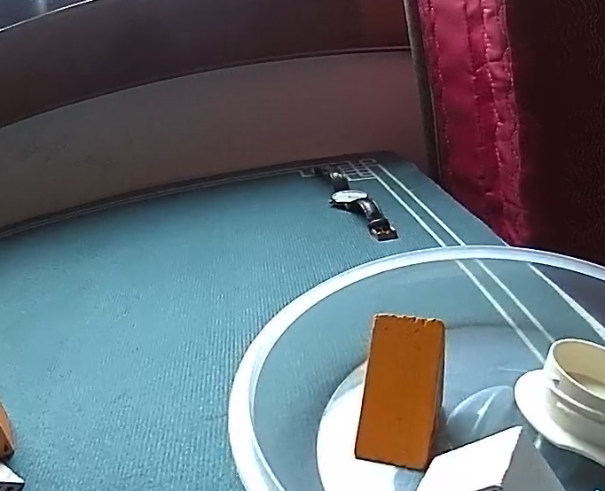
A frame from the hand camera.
(1) From the viewpoint of this shot, is the orange wedge @ (400,391) under 10cm away?
A. No
B. Yes
Solution: A
(2) What's the depth to the cream ribbed cap @ (598,402)?
A. 17.7cm
B. 27.9cm
Solution: A
(3) Between the orange wedge @ (400,391) and the spot at pixel (26,117), what's the distance?
A. 53.5cm
B. 17.2cm
C. 36.6cm
D. 25.1cm
Solution: A
(4) How far back from the lens is the spot at pixel (219,276)?
A. 37.2cm
B. 128.9cm
C. 69.2cm
D. 239.9cm
Solution: A
(5) The spot at pixel (600,475) closer than the spot at pixel (59,163)?
A. No
B. Yes
Solution: B
(6) What is the depth value of the spot at pixel (585,468)?
A. 4.7cm
B. 18.4cm
C. 9.3cm
Solution: B
